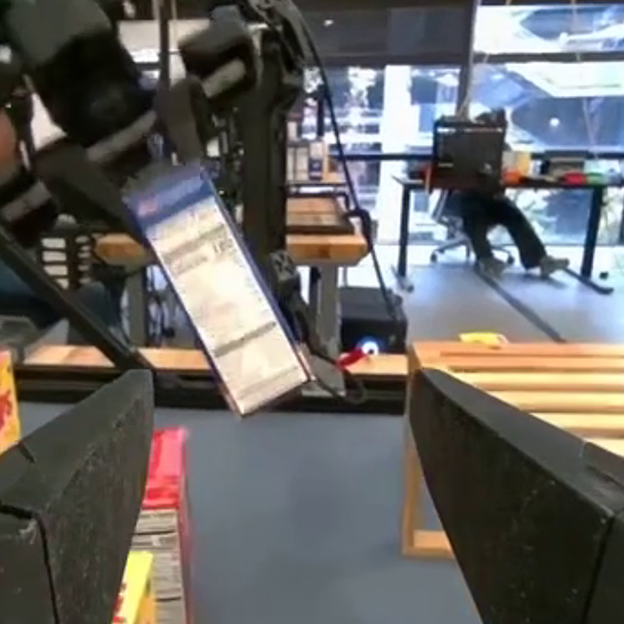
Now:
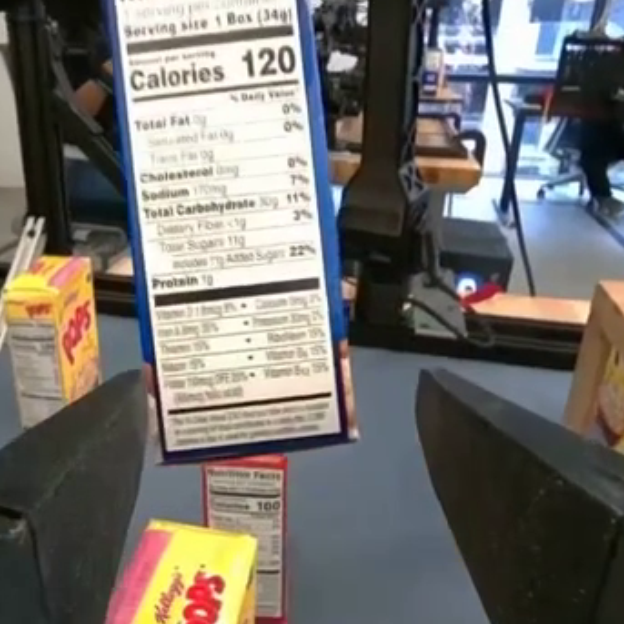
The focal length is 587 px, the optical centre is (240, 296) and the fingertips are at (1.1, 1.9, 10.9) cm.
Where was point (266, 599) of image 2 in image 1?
out of view
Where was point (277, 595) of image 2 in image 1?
[181, 620]
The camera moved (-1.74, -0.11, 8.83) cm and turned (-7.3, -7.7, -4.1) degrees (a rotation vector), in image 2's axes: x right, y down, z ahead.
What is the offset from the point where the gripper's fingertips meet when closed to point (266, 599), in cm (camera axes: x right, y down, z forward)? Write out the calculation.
Match in image 1: out of view, so can't triangulate
Depth ~ 29.8 cm
Right of the camera = (x - centre x) * depth / focal length = (266 - 240) * 29.8 / 587 = 1.3 cm
Down from the camera = (y - centre y) * depth / focal length = (599 - 296) * 29.8 / 587 = 15.4 cm
From the fingertips = (right, down, depth) - fingertips = (1.3, 15.4, 29.8) - (1.1, 1.9, 10.9) = (0.2, 13.5, 18.9) cm
Between the fingers? no
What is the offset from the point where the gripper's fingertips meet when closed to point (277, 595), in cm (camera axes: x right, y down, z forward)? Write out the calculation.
Match in image 1: (181, 620)
Lens distortion: small
Without the rotation = (181, 620) rotated by (7.3, 7.7, 4.1) degrees = (242, 525)
Shift in y = 525 - 595 = -70 px
Pixels from centre = 525 - 296 = 229 px
Depth = (focal length * move down - pixels from centre * move ahead) / shift = (587 * (-0.11) - 229 * 8.83) / (-70) = (-64.57 - 2022.07) / (-70) = -2086.64 / (-70) = 29.8 cm
Right of the camera ~ 1.9 cm
Down from the camera ~ 15.4 cm
From the fingertips = (right, down, depth) - fingertips = (1.9, 15.4, 29.8) - (1.1, 1.9, 10.9) = (0.8, 13.5, 18.9) cm
Between the fingers? no
